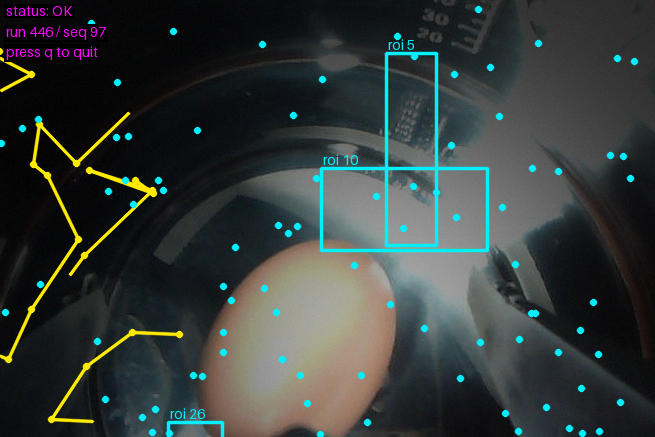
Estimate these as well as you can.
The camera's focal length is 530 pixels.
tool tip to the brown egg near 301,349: 2 cm
